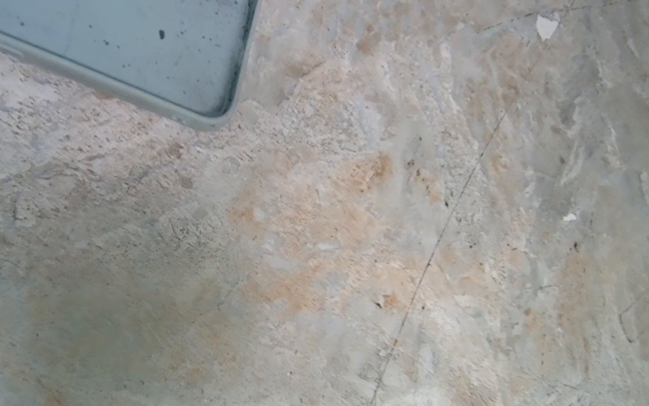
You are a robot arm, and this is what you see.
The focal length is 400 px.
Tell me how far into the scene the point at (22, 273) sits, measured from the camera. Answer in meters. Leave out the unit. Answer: 0.124
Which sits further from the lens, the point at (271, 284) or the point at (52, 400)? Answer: point at (271, 284)
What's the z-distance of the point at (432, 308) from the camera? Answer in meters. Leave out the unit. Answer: 0.216
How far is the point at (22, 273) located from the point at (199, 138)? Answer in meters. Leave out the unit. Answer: 0.086
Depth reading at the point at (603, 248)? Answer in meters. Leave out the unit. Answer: 0.295
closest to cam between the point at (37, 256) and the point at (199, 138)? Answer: point at (37, 256)
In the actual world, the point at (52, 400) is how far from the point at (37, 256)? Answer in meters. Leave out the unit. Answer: 0.050
